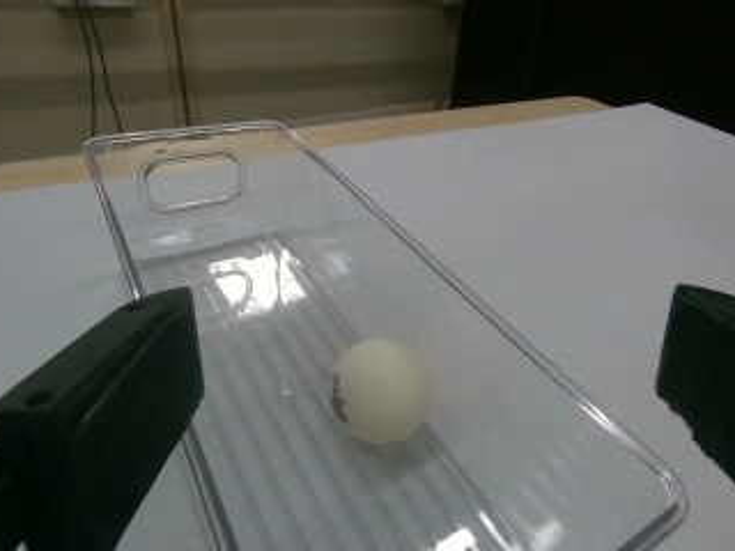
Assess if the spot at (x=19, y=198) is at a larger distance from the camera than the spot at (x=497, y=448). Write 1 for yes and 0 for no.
1
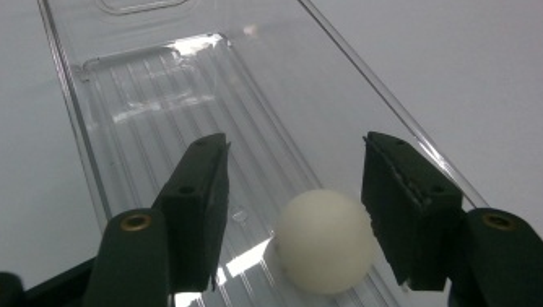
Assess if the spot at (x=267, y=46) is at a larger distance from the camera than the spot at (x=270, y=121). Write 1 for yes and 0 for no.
1
